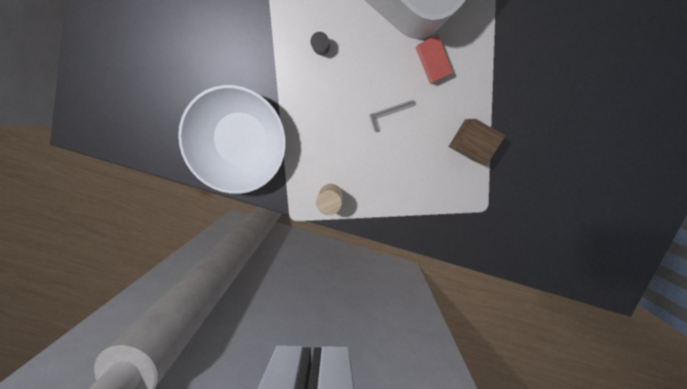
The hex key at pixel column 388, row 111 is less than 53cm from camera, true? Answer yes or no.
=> Yes
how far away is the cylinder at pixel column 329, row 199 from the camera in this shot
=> Approx. 39.0cm
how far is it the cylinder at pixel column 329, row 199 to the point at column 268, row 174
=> Approx. 7.9cm
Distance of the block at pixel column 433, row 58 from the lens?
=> Approx. 37.9cm
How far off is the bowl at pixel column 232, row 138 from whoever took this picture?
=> Approx. 41.6cm
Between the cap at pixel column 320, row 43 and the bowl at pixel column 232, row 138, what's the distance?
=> Approx. 15.5cm
